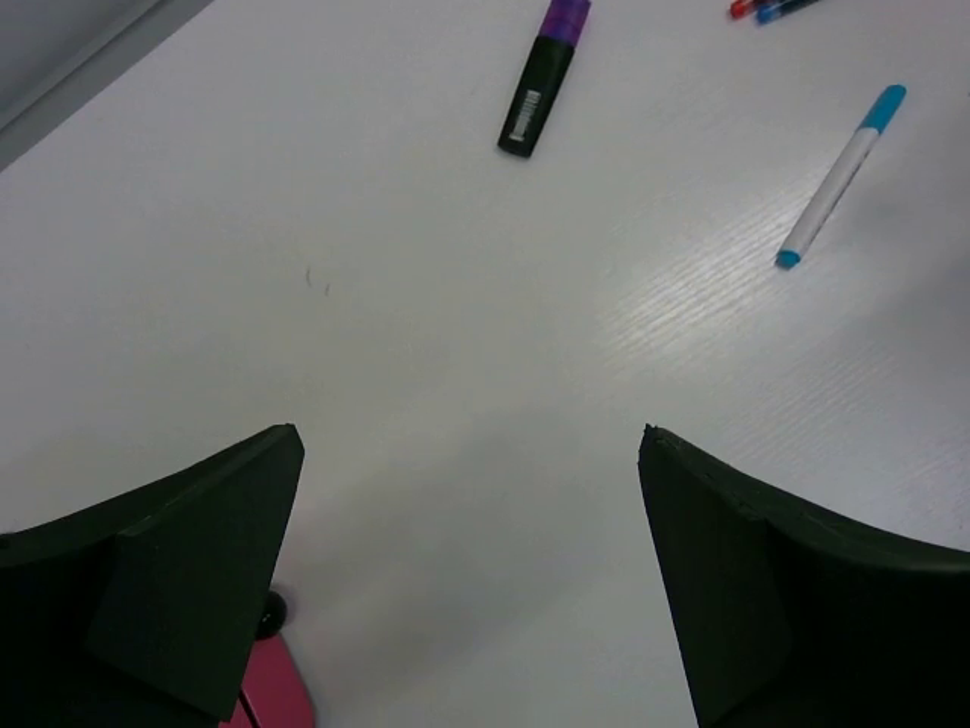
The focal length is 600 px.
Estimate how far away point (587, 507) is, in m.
0.377
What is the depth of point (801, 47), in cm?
36.5
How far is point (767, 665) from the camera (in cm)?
8.1
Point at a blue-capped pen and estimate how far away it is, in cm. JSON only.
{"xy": [841, 173], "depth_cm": 35.4}
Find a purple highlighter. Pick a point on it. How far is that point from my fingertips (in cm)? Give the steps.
Where the fingertips would meet: at (463, 438), depth: about 14.9 cm
Purple highlighter: at (544, 73), depth: about 37.6 cm
Forward = object depth - fingertip depth = 37.6 - 14.9 = 22.7 cm
Right of the fingertips: about 4.1 cm
Down from the fingertips: about -20.4 cm
Distance = sqrt(forward^2 + right^2 + down^2) = sqrt(22.7^2 + 4.1^2 + (-20.4)^2) = 30.8 cm
